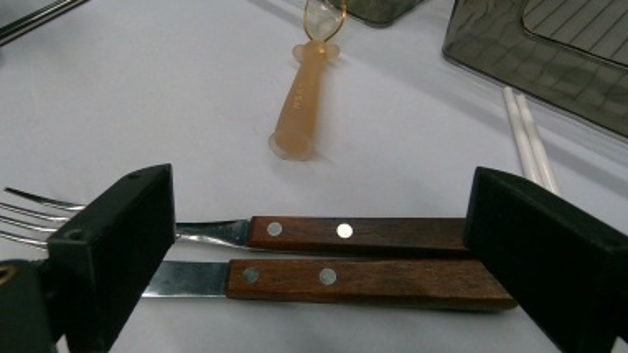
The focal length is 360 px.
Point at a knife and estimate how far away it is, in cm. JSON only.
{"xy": [435, 282], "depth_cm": 11.9}
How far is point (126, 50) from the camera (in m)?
0.24
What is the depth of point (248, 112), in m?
0.19
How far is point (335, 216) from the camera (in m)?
0.15
